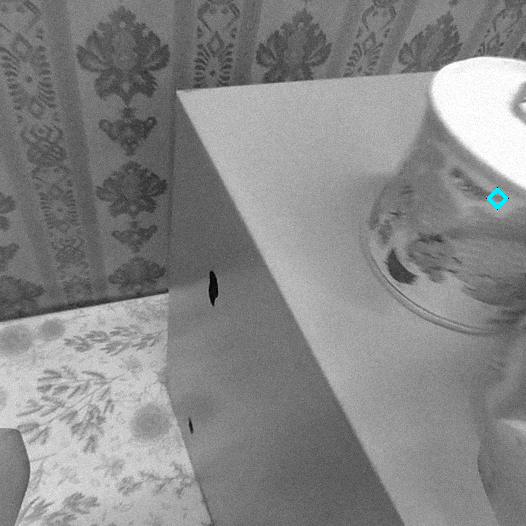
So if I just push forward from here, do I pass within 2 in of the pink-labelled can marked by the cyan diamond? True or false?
False

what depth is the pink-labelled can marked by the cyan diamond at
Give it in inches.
4.7 in

